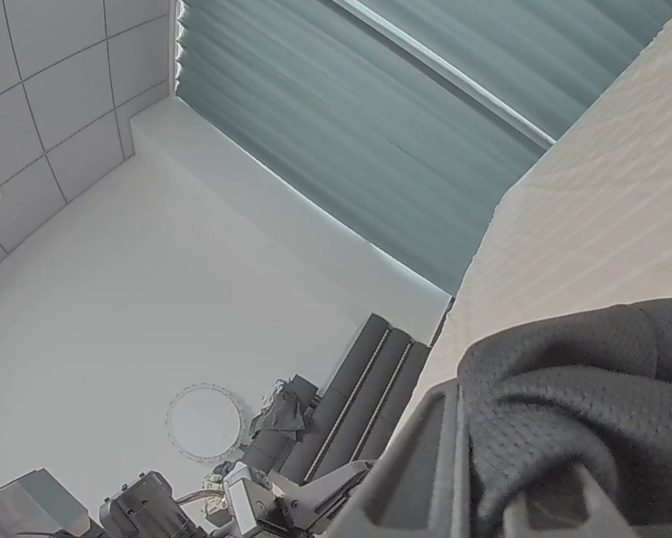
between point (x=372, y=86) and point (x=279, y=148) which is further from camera point (x=279, y=148)
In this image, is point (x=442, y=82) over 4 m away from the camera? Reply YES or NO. NO
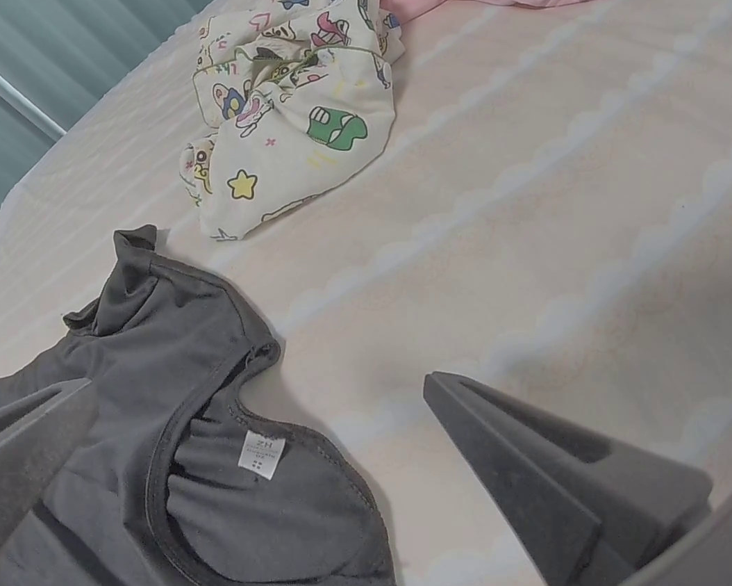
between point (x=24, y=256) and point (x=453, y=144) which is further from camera point (x=24, y=256)
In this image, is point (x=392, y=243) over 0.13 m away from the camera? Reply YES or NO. YES
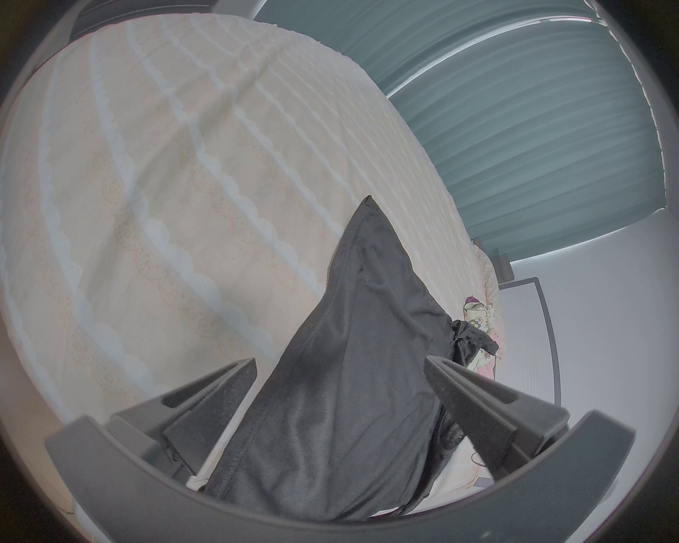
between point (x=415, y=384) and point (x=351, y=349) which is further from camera point (x=415, y=384)
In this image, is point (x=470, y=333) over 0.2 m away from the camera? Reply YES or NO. YES
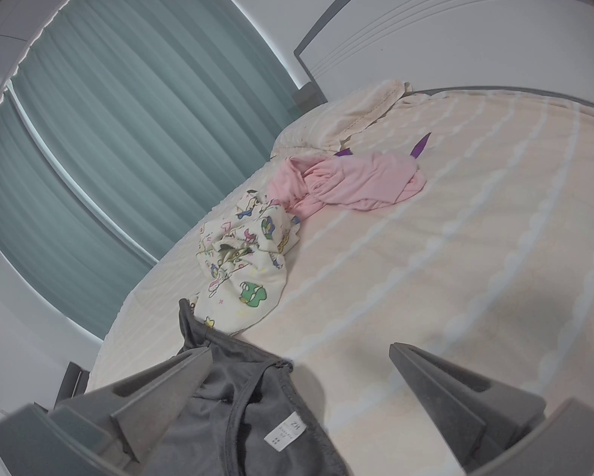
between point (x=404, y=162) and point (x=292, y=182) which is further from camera point (x=292, y=182)
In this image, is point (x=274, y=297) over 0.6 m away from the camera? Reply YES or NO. NO
